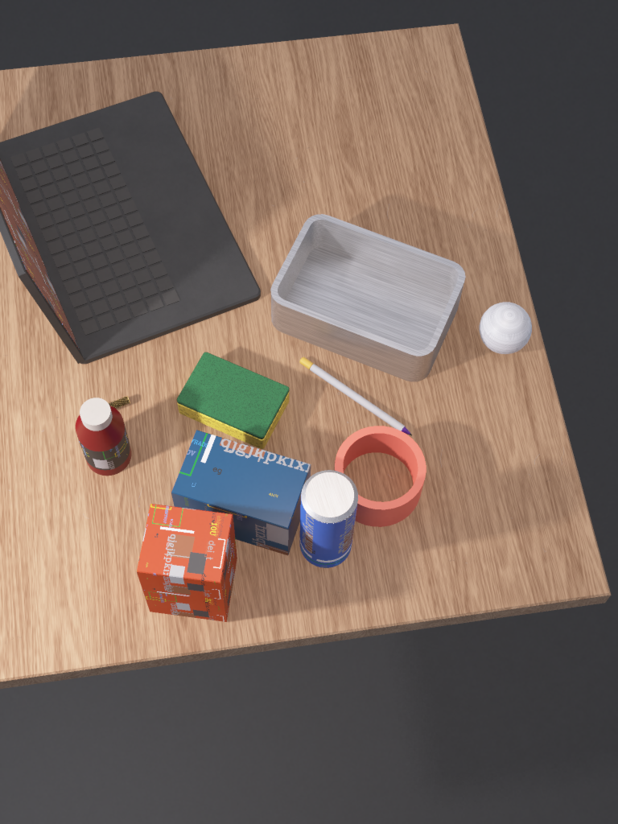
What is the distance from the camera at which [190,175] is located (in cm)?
144.8

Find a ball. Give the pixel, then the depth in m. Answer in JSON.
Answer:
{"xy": [505, 327], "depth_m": 1.317}

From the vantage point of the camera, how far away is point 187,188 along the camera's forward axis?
1.440 m

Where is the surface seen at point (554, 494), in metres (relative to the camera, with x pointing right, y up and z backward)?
(0.256, -0.086, -1.290)

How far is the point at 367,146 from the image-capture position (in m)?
1.487

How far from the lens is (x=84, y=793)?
6.581ft

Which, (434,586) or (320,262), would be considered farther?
(320,262)

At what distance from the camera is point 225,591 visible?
117.1 centimetres

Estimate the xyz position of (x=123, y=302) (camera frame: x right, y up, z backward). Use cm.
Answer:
(-20.6, 12.2, -136.9)

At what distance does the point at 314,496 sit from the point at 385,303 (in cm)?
32.7

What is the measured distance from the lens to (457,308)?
1380 millimetres

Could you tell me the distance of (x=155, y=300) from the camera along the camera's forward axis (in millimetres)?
1371

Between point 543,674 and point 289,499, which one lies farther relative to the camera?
point 543,674

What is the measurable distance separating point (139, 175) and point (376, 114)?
30.0cm

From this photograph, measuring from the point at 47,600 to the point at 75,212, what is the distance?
459 mm

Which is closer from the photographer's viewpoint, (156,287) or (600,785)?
(156,287)

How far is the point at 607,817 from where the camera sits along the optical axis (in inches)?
78.86

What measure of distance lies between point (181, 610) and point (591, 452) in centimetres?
126.9
